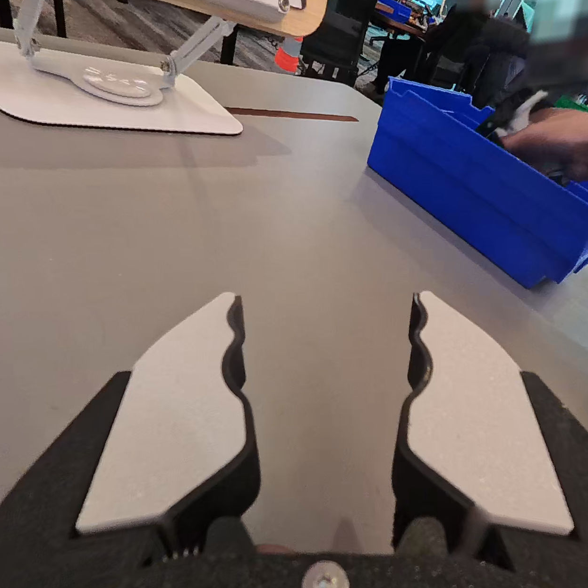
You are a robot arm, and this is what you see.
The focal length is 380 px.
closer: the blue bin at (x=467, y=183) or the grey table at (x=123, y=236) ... the grey table
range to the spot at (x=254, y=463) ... 7 cm
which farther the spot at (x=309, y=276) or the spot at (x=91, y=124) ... the spot at (x=91, y=124)
